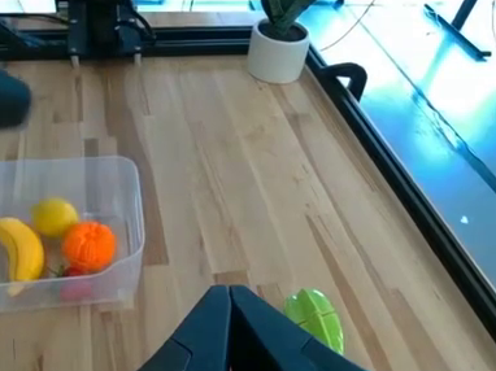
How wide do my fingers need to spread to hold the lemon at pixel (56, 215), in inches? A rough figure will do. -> 2
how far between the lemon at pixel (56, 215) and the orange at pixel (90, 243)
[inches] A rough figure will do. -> 2
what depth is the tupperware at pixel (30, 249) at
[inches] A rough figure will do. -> 17
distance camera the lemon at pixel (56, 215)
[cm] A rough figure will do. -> 45
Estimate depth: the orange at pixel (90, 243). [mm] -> 429
